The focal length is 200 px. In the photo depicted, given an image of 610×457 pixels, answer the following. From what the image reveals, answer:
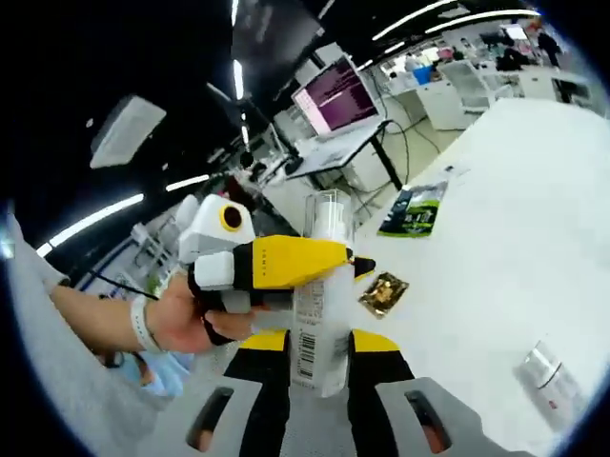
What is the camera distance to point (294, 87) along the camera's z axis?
395.1cm

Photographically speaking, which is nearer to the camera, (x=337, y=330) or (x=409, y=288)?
(x=337, y=330)

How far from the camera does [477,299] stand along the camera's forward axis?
171 mm

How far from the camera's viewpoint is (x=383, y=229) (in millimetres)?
370

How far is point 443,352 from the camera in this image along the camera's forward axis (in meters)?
0.16

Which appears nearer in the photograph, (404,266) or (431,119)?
(404,266)

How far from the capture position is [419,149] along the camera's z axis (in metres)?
2.18

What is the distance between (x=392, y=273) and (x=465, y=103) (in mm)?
2000

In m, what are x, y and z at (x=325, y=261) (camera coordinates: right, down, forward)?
(0.004, 0.011, 0.096)

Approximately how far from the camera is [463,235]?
24.3cm

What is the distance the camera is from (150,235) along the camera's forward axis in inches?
138.96

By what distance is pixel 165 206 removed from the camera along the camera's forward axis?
4.19m

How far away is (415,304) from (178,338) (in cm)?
27.4

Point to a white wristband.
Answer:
[141,323]

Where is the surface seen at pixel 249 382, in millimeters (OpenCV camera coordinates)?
(-24, 50, 54)

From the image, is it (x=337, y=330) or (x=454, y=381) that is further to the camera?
(x=454, y=381)

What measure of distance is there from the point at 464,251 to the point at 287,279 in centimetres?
25.5

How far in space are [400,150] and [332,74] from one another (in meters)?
2.40
